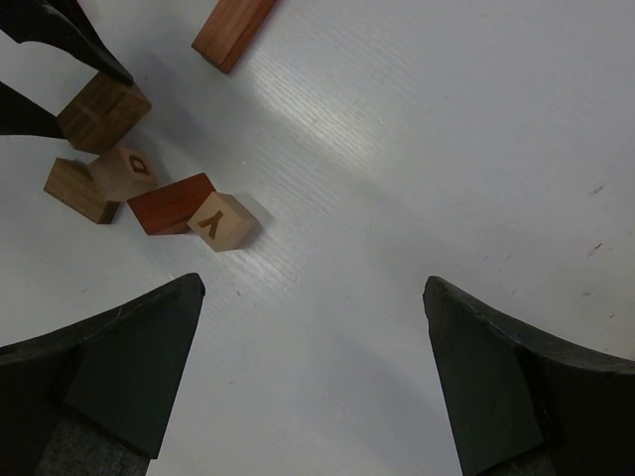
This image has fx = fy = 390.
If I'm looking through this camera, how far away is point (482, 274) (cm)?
25.6 centimeters

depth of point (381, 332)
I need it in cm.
27.0 centimeters

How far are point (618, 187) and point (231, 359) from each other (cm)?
28.6 centimeters

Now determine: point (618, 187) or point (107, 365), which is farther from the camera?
Point (618, 187)

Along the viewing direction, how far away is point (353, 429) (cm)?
27.6 centimeters

